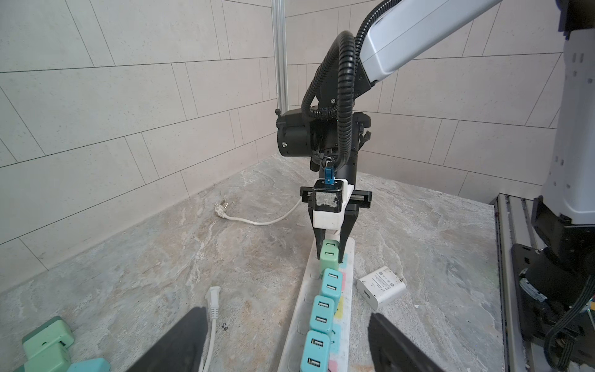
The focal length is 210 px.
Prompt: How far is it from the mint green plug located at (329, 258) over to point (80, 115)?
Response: around 55.3 centimeters

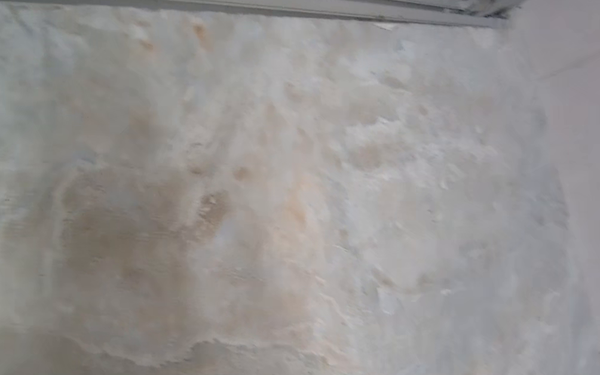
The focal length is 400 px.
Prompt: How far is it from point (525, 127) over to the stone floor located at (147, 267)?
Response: around 41.4 centimeters

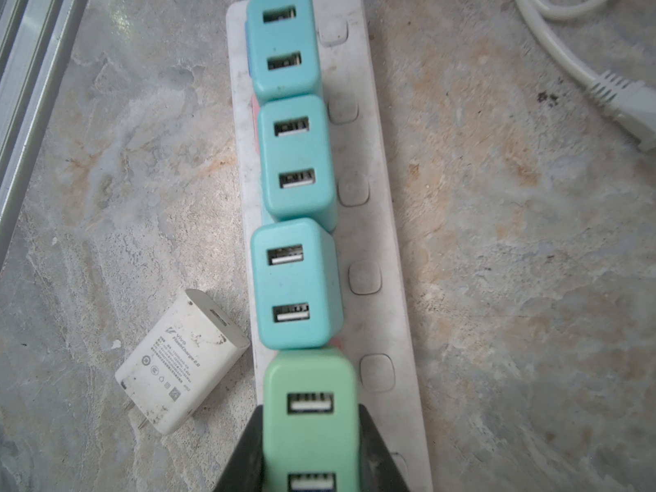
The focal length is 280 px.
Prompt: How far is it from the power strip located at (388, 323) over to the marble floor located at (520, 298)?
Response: around 8.7 centimeters

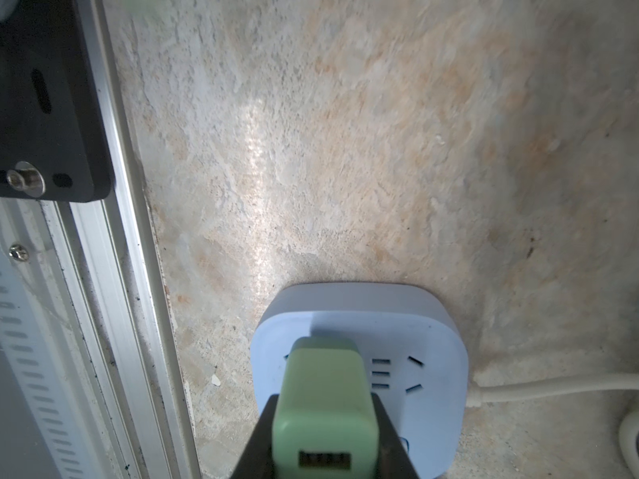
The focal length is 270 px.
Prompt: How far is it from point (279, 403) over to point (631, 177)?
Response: around 15.5 centimeters

